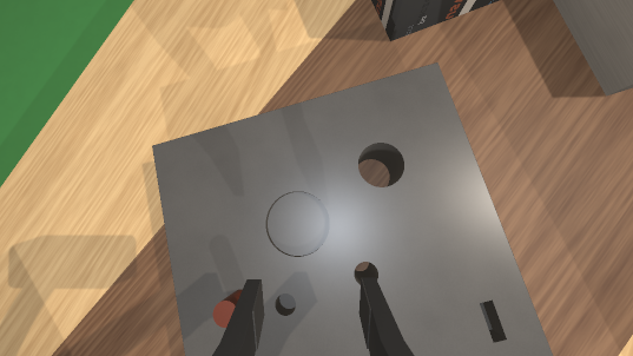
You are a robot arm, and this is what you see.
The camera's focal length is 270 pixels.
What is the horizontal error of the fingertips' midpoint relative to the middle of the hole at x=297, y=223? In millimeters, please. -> 33 millimetres
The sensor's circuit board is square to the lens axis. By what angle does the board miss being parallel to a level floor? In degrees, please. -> 10°
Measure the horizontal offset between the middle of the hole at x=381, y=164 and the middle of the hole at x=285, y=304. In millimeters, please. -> 101 millimetres
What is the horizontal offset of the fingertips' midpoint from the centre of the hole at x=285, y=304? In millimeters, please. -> 25 millimetres
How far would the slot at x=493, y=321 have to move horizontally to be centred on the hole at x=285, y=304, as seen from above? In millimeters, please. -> 114 millimetres
